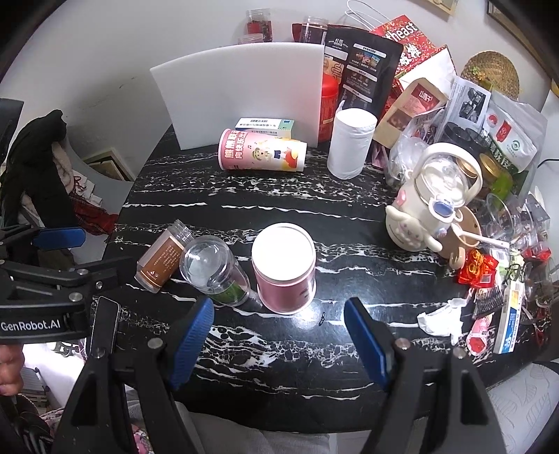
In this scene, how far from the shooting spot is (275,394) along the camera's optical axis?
0.251 m

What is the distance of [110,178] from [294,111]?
958 mm

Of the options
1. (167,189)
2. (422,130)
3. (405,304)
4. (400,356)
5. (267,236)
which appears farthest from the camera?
(167,189)

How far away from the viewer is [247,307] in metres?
0.311

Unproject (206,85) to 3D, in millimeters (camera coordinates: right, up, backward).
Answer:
(-144, 316, -332)

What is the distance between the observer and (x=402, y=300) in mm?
297

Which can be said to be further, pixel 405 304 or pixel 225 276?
pixel 405 304

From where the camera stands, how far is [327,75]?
342 millimetres

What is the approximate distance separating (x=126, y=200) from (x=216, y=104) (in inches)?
12.44

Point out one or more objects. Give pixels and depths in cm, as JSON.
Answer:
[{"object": "brown-label jar", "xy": [162, 257], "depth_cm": 29.6}, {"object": "green label", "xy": [234, 293], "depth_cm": 26.1}, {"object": "phone", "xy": [105, 328], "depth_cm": 28.9}, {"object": "printed pink cup", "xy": [262, 155], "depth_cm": 37.5}, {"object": "black marble table", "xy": [349, 224], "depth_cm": 36.3}, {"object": "inverted white cup", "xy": [351, 143], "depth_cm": 32.7}]

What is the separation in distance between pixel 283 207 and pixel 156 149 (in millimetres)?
431

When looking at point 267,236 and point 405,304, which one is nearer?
point 267,236

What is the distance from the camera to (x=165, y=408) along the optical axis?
0.143 feet

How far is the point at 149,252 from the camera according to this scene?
0.973 ft

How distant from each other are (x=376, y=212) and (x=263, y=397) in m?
0.368

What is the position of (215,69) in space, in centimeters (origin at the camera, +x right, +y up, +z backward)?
(-11.8, 32.4, -29.7)

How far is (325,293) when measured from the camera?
1.029 feet

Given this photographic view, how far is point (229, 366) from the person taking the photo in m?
0.272
